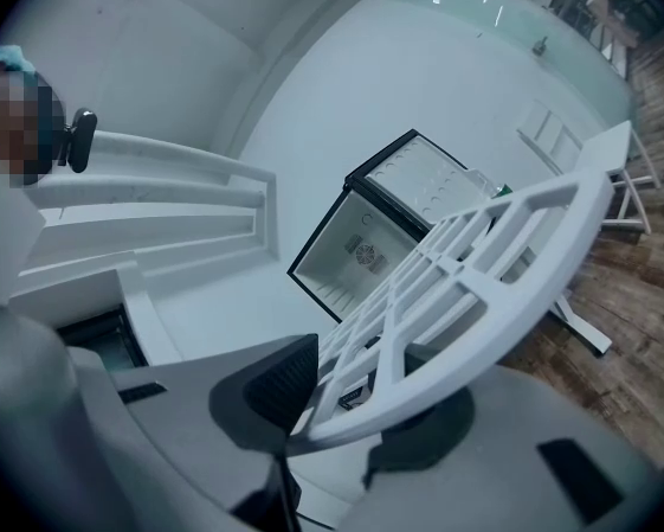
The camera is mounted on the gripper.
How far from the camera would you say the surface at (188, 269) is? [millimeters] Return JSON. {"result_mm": 878}
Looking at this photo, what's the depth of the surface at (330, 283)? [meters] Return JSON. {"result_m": 0.768}
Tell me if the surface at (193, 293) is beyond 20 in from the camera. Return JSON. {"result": true}
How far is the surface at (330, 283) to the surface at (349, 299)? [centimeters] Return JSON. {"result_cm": 10.5}
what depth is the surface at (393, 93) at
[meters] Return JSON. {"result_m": 0.767}
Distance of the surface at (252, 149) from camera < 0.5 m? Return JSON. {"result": false}
